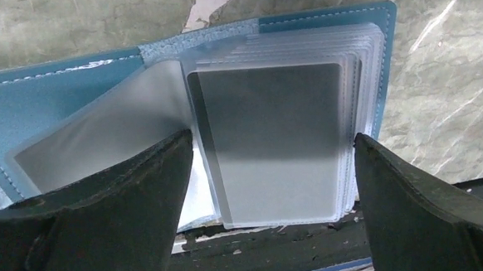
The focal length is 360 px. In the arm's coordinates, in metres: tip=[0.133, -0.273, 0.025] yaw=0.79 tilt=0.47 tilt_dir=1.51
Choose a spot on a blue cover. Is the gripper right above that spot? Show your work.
Blue cover: at (2, 105)
Spot straight below the gripper: (272, 139)
Error right in the image ≈ -0.092 m
Error up in the image ≈ 0.027 m
Image right, in the arm's axes = (cos(yaw), sin(yaw)) = (cos(0.79), sin(0.79)) = (0.704, 0.710)
Image up, in the arm's axes = (-sin(yaw), cos(yaw)) = (-0.710, 0.704)
Move = error right × image right + error up × image up = -0.092 × (0.704, 0.710) + 0.027 × (-0.710, 0.704) = (-0.084, -0.046) m
Target = tip + move = (0.133, -0.273) + (-0.084, -0.046) = (0.049, -0.319) m
Distance to move = √((-0.084)² + (-0.046)²) = 0.096 m
Lined up (within 0.02 m)? 0.096 ≥ 0.02, so no
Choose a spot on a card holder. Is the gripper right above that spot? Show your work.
Card holder: at (54, 119)
Spot straight below the gripper: (272, 139)
Error right in the image ≈ -0.078 m
Error up in the image ≈ 0.019 m
Image right, in the arm's axes = (cos(yaw), sin(yaw)) = (cos(0.79), sin(0.79)) = (0.704, 0.710)
Image up, in the arm's axes = (-sin(yaw), cos(yaw)) = (-0.710, 0.704)
Move = error right × image right + error up × image up = -0.078 × (0.704, 0.710) + 0.019 × (-0.710, 0.704) = (-0.068, -0.042) m
Target = tip + move = (0.133, -0.273) + (-0.068, -0.042) = (0.065, -0.315) m
Distance to move = √((-0.068)² + (-0.042)²) = 0.080 m
Lined up (within 0.02 m)? 0.080 ≥ 0.02, so no
